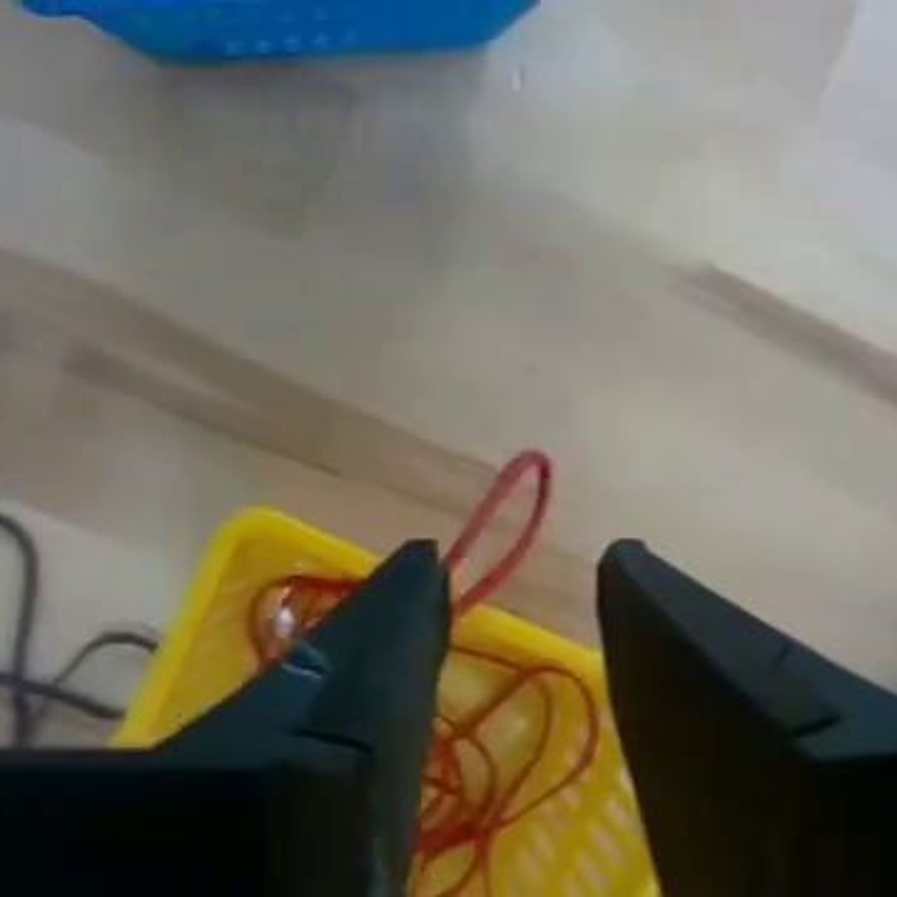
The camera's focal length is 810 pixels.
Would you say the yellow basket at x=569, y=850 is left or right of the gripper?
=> right
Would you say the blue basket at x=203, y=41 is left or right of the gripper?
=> left
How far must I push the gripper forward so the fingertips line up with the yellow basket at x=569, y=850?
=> 0.065 meters
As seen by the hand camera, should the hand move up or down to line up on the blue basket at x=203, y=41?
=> up
